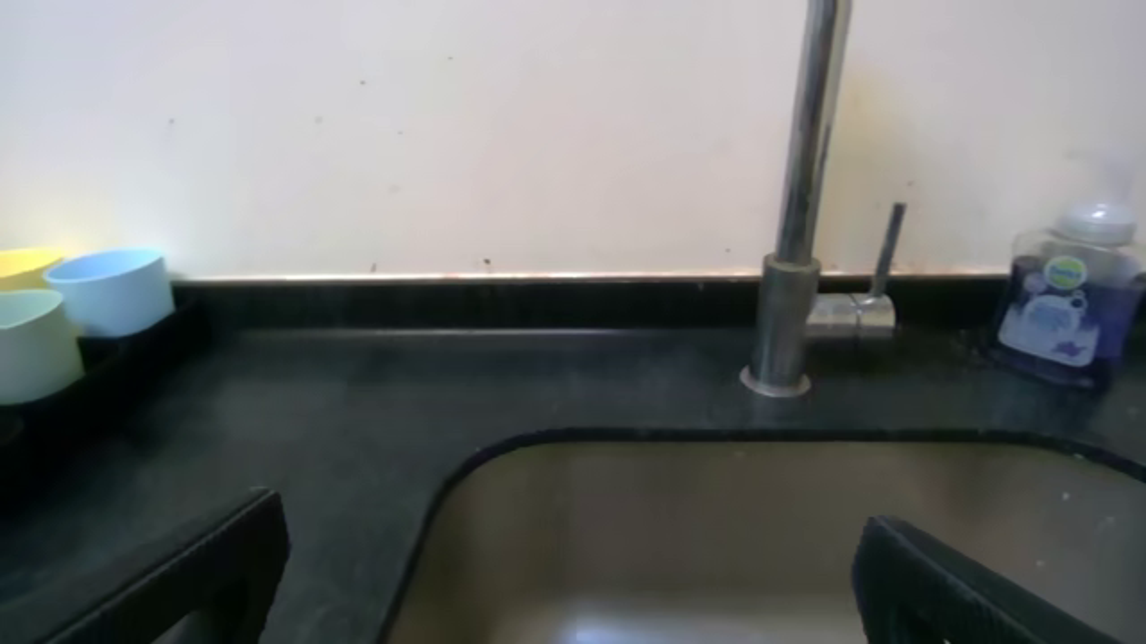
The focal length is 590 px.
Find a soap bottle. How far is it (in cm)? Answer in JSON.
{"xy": [1077, 285], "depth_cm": 42.2}
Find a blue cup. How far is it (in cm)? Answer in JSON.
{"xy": [113, 285], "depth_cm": 45.8}
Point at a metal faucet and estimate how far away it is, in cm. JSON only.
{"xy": [797, 313], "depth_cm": 40.8}
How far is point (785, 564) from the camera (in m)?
0.42
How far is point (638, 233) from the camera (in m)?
0.51
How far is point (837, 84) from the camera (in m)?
0.36
